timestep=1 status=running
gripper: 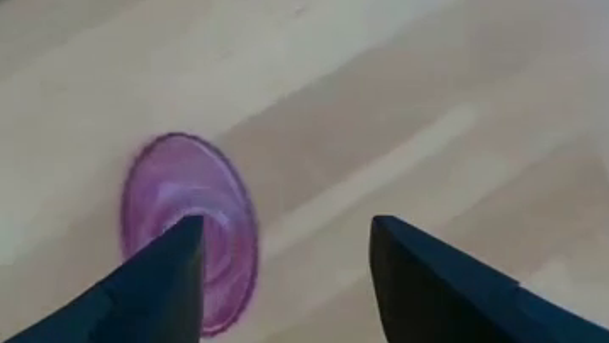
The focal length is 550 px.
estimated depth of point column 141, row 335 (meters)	0.060
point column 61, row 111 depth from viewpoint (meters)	0.218
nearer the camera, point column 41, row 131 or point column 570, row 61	point column 41, row 131
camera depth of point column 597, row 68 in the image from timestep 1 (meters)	0.302
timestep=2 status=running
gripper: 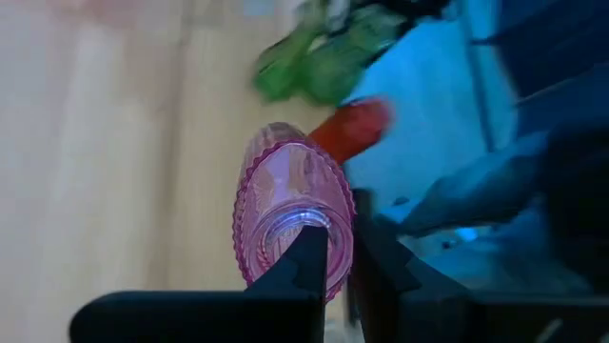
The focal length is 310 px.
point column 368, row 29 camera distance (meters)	0.320
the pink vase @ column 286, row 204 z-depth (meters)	0.109
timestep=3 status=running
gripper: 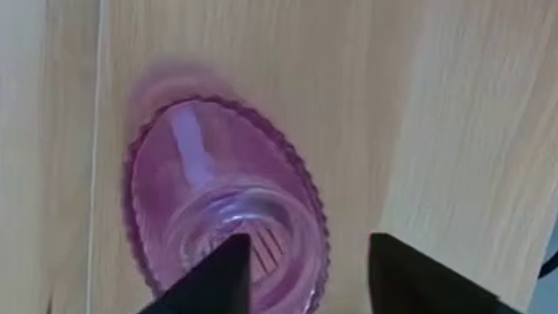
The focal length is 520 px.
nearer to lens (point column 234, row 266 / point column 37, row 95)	point column 234, row 266
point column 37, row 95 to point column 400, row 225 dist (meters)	0.154
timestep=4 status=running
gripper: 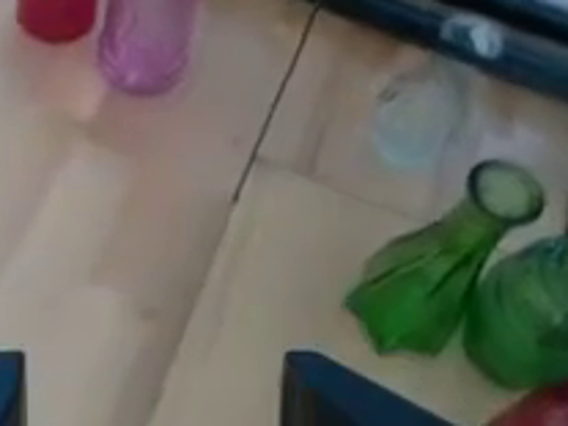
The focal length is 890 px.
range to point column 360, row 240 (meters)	0.564
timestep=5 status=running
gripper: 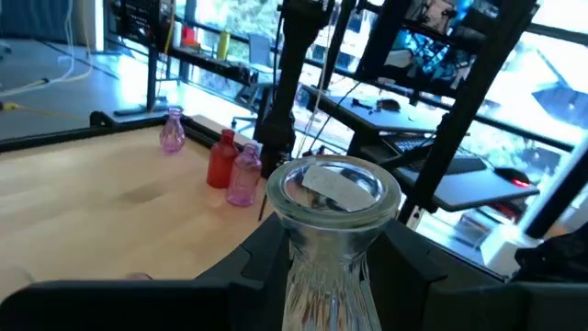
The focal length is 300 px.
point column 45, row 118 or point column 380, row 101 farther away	point column 45, row 118
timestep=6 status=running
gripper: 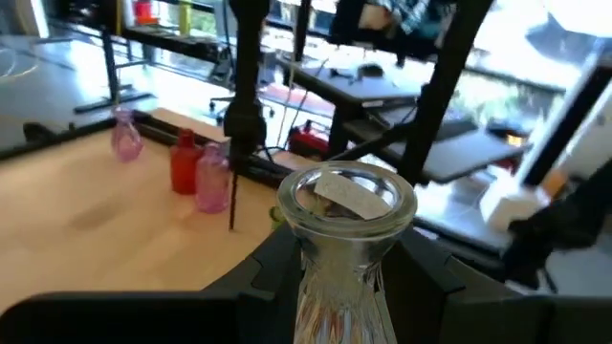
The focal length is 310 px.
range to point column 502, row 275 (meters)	0.563
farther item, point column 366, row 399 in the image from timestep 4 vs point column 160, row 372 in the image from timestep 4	point column 160, row 372 in the image from timestep 4
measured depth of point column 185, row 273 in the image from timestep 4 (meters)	0.568
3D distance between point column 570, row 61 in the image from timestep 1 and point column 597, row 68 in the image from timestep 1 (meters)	0.017
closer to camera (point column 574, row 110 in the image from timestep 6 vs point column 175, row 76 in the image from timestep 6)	point column 574, row 110 in the image from timestep 6
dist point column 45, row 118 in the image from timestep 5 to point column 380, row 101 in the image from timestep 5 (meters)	2.683
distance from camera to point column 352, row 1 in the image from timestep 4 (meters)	0.726
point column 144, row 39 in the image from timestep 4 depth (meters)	0.607
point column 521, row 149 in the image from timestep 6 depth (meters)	0.937
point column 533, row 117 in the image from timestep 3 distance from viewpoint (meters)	0.214
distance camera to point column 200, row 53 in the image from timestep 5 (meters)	2.149
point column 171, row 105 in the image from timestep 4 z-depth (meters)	0.639
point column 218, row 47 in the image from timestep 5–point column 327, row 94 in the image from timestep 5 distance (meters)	1.648
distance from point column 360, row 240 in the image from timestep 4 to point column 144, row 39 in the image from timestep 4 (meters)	0.199
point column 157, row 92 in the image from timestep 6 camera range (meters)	3.203
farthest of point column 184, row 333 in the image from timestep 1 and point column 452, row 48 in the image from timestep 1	point column 452, row 48 in the image from timestep 1
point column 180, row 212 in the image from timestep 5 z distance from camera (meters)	0.570
